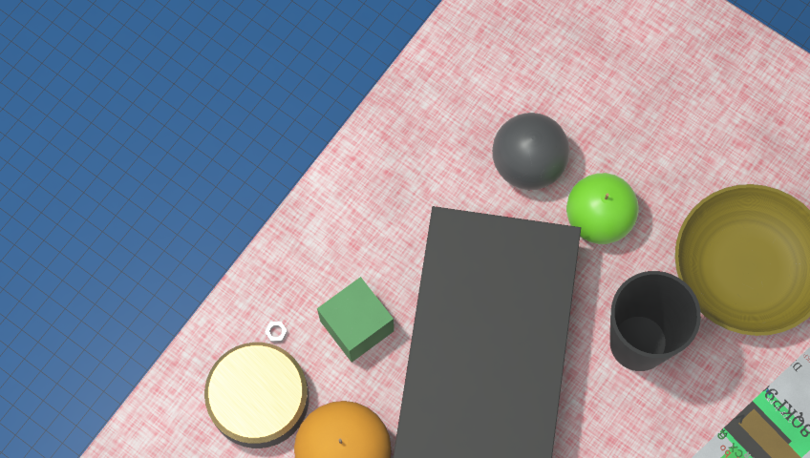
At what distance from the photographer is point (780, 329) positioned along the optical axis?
4.381ft

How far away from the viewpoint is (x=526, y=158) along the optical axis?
1.347m

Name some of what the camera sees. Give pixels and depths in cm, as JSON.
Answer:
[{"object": "bowl", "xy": [748, 259], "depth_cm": 138.0}, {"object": "block", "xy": [355, 319], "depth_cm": 132.5}]

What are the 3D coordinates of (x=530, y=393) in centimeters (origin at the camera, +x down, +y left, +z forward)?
(13.3, -10.2, 129.5)

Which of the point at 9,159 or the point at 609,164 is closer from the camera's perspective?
the point at 609,164

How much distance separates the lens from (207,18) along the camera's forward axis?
2.270 metres

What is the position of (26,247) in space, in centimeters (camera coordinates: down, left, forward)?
(2.5, 51.4, 217.3)

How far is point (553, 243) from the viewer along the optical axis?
1331mm

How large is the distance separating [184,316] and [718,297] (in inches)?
37.74

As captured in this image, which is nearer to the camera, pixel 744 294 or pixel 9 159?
pixel 744 294

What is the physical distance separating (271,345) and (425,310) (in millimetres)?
132

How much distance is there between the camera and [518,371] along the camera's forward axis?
1300mm

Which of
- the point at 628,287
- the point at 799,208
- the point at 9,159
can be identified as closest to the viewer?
the point at 628,287

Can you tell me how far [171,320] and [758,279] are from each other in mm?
987

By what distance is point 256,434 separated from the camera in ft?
4.290

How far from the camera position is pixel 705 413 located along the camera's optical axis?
1.345 meters

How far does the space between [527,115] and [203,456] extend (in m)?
0.397

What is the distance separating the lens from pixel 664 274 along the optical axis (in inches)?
50.22
